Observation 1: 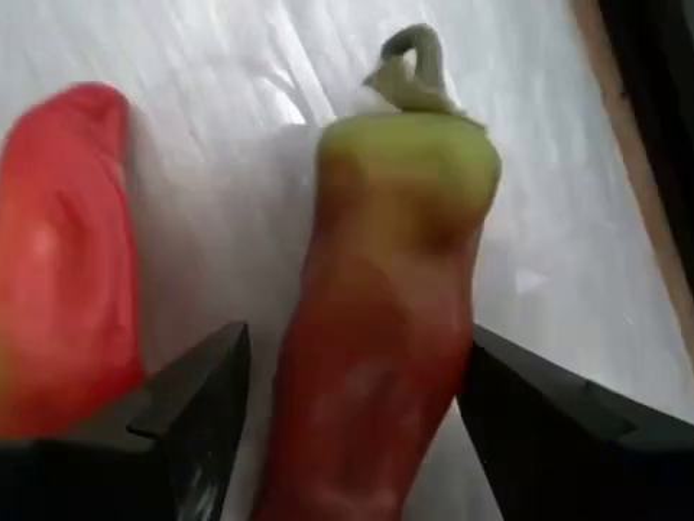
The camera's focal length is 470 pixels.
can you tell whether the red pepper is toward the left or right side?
left
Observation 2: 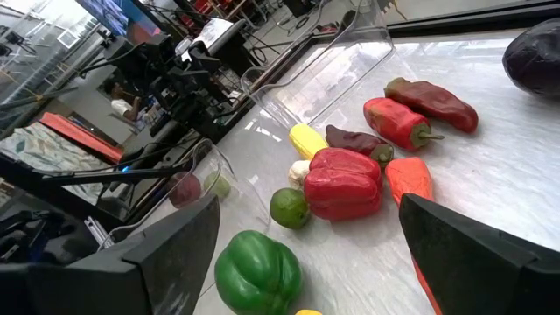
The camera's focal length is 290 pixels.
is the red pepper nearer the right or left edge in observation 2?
right
